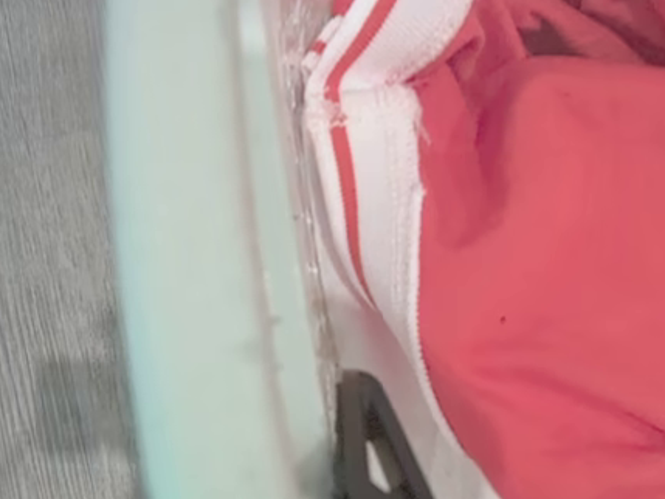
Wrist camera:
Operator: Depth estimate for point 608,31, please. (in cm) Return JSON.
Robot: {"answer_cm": 16.6}
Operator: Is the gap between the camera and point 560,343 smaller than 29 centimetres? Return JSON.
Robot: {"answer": true}
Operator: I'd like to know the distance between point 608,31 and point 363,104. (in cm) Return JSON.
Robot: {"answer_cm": 5.8}
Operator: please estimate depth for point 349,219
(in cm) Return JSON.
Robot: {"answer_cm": 14.7}
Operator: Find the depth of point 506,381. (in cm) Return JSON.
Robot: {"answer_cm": 14.9}
